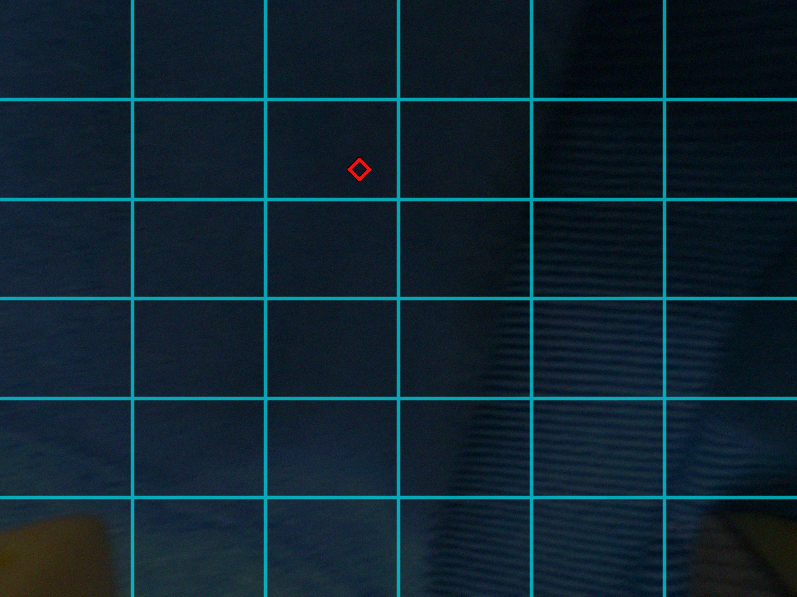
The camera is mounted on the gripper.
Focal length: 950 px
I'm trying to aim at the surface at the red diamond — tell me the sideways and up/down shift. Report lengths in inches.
0.2in left, 1.3in up.
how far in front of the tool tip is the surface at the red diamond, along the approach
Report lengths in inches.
Around 0.8in.
